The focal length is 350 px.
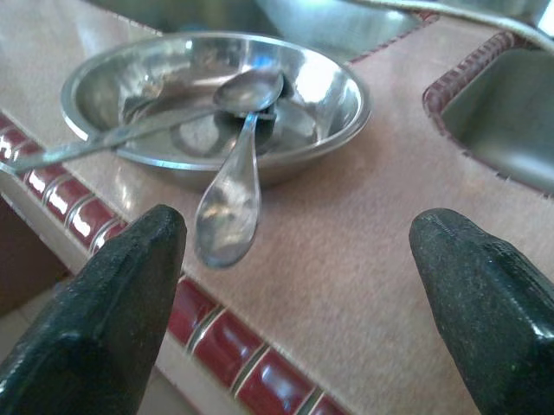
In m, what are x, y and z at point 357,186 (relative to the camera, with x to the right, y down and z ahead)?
(0.037, -0.007, 0.162)

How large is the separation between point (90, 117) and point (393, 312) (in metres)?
0.149

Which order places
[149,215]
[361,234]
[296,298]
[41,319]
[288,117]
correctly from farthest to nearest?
[288,117], [361,234], [296,298], [149,215], [41,319]

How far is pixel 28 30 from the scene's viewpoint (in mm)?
268

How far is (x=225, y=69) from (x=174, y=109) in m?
0.041

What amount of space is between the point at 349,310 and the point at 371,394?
0.084 ft

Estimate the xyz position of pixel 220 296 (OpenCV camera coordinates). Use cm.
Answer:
(-1.9, 3.2, 11.5)

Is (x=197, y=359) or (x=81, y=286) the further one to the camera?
(x=197, y=359)

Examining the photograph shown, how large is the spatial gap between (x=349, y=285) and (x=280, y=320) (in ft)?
0.092

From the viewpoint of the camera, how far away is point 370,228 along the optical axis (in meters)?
0.143

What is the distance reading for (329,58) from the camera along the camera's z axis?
7.82 inches

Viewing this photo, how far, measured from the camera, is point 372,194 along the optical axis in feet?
0.522

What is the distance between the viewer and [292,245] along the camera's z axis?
0.134m

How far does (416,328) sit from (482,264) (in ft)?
0.166

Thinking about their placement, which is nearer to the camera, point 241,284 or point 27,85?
point 241,284

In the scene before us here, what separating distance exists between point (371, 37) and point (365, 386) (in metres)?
0.492

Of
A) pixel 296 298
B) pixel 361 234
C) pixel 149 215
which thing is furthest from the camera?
pixel 361 234

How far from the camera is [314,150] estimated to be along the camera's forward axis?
13.7cm

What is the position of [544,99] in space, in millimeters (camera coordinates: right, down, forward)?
(299, -113, 390)

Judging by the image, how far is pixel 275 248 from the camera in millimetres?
132

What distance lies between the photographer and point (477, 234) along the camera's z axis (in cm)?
7.9

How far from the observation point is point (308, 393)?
0.317 feet

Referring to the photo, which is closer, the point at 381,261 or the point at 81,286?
the point at 81,286
